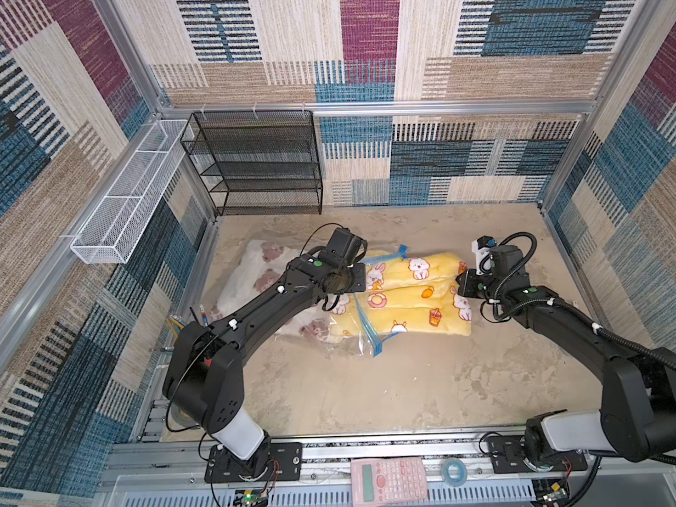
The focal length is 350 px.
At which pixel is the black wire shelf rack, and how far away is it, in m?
(256, 163), 1.132 m
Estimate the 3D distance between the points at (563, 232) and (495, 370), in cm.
57.4
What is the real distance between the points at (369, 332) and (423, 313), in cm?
15.6
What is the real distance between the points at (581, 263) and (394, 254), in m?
0.604
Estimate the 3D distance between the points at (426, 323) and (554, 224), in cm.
67.5
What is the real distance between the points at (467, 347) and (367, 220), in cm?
52.6
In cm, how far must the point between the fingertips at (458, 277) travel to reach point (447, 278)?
3.0
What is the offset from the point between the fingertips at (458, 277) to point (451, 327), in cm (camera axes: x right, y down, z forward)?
-2.7, 12.1, -4.1
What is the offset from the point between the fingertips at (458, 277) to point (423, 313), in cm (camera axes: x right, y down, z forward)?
-9.5, 9.1, -2.2
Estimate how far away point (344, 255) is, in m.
0.677
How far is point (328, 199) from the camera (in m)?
1.230
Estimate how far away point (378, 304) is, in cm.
90.8
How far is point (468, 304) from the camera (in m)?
0.880
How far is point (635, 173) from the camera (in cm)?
84.5
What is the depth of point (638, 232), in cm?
84.7
